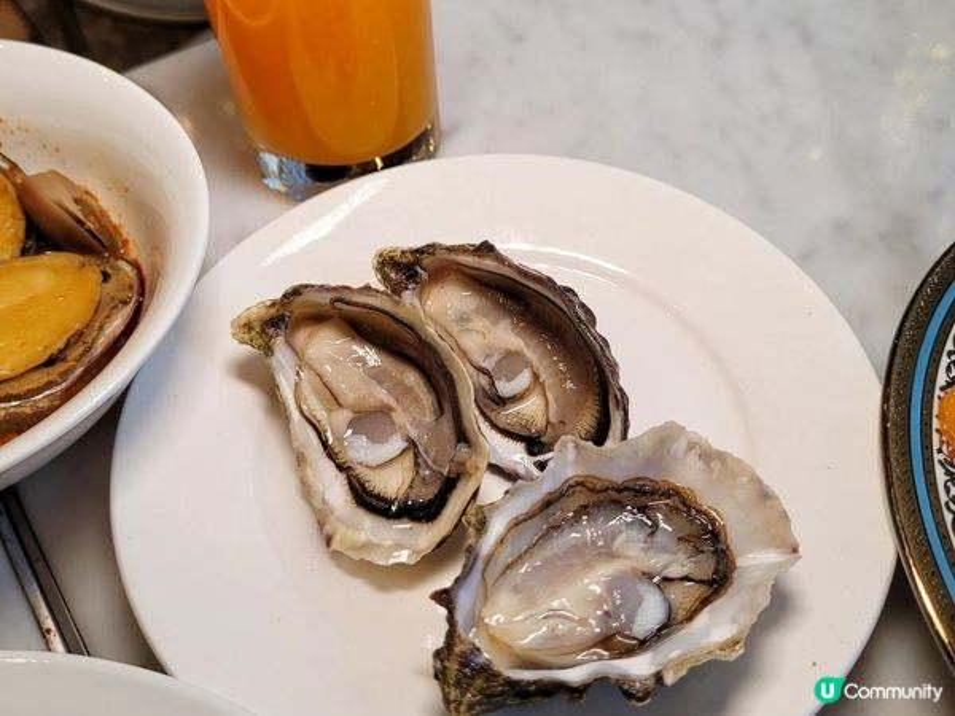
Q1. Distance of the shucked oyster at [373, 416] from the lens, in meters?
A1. 0.424

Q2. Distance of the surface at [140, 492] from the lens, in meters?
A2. 0.407

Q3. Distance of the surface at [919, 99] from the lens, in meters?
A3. 0.548

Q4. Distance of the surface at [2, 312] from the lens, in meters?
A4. 0.408

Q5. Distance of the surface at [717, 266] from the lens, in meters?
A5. 0.451

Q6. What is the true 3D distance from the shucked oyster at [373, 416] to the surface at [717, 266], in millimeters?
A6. 107

